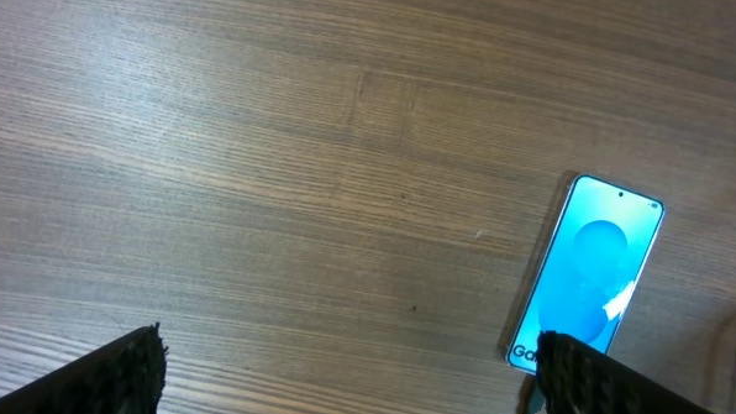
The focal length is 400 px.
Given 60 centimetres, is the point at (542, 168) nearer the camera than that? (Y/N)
Y

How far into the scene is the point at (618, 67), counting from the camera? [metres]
~0.283 metres

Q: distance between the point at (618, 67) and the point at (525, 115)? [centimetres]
~7.4 centimetres

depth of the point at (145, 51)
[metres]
~0.259 metres

